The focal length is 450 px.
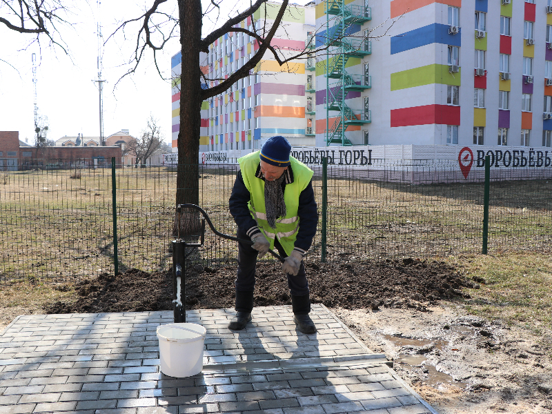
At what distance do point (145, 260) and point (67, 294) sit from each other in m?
2.17

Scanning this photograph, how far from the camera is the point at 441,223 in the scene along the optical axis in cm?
1209

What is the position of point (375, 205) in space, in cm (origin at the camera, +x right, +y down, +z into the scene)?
(275, -3, 1233)

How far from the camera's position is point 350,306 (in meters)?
5.61

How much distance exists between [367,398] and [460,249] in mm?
6462

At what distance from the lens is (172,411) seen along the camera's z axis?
304 cm

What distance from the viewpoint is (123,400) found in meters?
3.17

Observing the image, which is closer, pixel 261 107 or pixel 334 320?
pixel 334 320

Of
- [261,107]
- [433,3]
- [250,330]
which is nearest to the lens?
[250,330]

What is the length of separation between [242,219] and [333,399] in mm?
1723

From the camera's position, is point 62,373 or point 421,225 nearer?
point 62,373

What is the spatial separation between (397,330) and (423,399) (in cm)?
153

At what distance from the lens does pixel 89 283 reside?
645 centimetres

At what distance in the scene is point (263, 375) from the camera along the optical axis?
11.8 feet

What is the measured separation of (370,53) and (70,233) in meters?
26.7

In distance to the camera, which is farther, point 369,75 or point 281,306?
point 369,75

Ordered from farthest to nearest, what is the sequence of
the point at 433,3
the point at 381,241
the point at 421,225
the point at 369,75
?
1. the point at 369,75
2. the point at 433,3
3. the point at 421,225
4. the point at 381,241

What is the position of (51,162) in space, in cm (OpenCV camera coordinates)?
(-390, -77, 777)

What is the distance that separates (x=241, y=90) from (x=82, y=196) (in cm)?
3520

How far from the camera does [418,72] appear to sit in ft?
92.3

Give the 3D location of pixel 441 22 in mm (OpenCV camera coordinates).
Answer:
(10030, -11156, 27031)

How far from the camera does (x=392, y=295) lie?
598cm

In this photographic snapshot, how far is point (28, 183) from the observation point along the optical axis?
9.63 m
